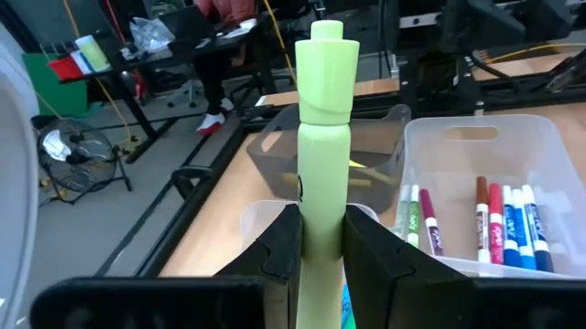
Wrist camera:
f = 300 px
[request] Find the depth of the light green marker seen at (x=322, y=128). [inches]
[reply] It's about 3 inches away.
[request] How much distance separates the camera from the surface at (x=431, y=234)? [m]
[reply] Somewhere near 0.30 meters.
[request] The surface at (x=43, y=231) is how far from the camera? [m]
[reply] The depth is 1.98 meters.
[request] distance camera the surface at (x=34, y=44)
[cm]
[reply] Close to 325 centimeters.
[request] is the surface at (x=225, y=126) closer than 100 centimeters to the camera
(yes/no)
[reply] No
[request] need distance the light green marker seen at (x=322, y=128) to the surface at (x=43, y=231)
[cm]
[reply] 259 centimeters or so.
